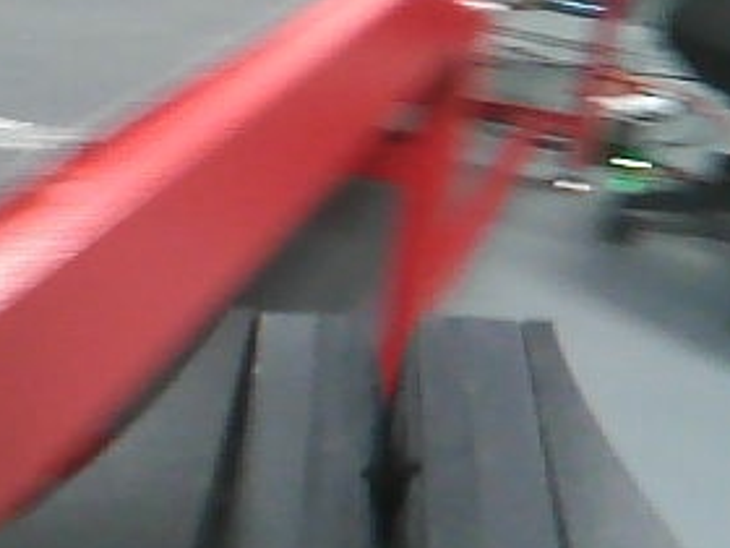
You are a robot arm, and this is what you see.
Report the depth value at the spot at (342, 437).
Somewhere near 3.8 in.
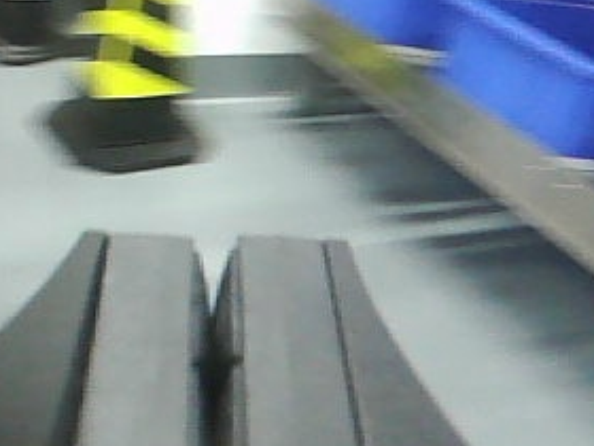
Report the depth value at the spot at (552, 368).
Somewhere near 66.7 in.
